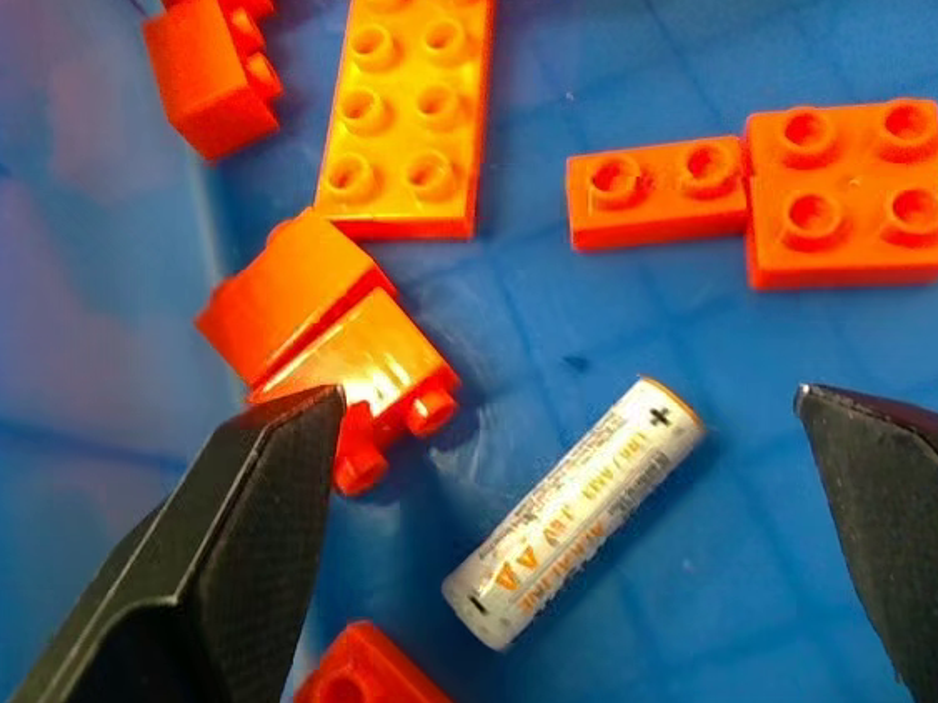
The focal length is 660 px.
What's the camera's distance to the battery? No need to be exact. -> The battery sits about 11 centimeters away.
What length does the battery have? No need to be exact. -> 5 centimeters or so.
